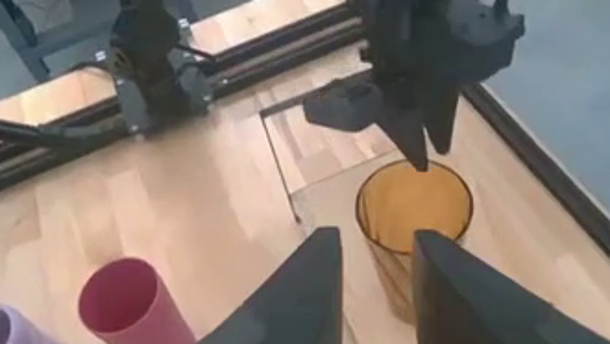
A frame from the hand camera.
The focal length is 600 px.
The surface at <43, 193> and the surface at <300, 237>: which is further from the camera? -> The surface at <43, 193>
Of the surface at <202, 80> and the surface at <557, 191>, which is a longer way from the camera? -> The surface at <202, 80>
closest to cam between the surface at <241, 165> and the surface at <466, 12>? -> The surface at <466, 12>
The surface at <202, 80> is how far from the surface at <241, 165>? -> About 150 mm
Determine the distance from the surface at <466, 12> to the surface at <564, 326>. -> About 368 mm
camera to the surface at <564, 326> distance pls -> About 69 mm
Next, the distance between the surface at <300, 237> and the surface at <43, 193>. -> About 369 mm
